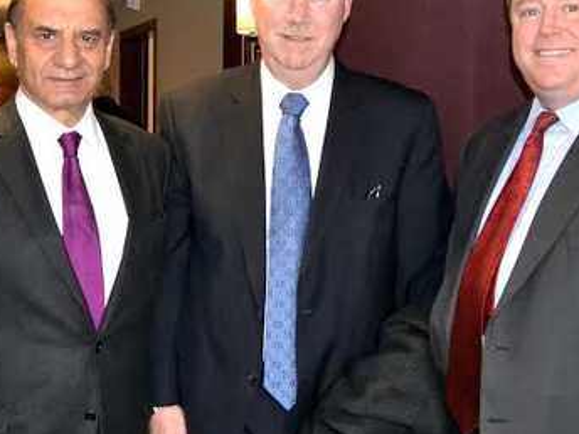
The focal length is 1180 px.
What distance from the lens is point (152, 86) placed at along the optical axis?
11.4m

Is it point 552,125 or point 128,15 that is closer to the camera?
point 552,125

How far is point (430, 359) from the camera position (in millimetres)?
2394

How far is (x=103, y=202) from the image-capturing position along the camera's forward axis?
8.08 ft

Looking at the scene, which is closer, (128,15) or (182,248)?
(182,248)

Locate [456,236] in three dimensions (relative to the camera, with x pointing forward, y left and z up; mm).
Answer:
(2467, -345, -41)

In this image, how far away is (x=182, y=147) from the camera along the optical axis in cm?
259

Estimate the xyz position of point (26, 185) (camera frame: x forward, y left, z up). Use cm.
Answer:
(235, 53, 6)

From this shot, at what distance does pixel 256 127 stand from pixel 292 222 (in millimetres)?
230

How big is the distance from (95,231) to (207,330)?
1.07 feet

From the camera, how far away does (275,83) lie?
2.56m

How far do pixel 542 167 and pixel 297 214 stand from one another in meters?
0.50

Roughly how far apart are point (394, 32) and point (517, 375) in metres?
1.53

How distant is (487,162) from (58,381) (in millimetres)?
990

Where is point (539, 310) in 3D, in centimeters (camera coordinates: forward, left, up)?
(213, -44, -17)

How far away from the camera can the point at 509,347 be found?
2.17 metres

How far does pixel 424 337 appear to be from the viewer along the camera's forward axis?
241cm

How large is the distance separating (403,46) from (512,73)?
0.62 metres

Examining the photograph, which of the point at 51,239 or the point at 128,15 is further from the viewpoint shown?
the point at 128,15

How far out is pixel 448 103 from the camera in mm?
3148

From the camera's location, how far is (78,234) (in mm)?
2384
